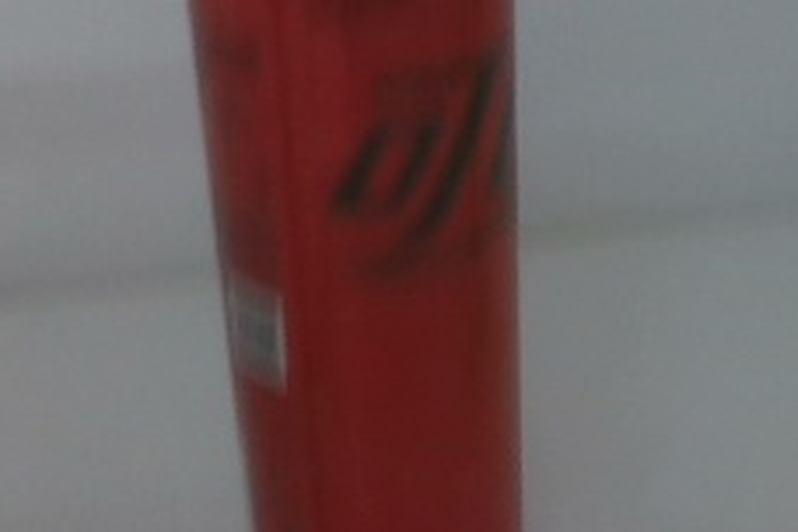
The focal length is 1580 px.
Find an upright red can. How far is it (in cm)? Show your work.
Location: (358, 236)
Opposite edges: (220, 241), (517, 236)
Size in the image = √((517 - 220)² + (241 - 236)²) = 297 px
True size ≈ 5.4 cm
Depth = focal length × true size / size in the image = 1580 × 5.4 / 297 = 28.7 cm
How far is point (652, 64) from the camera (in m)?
0.470
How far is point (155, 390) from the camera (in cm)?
40.8
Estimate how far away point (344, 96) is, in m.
0.256
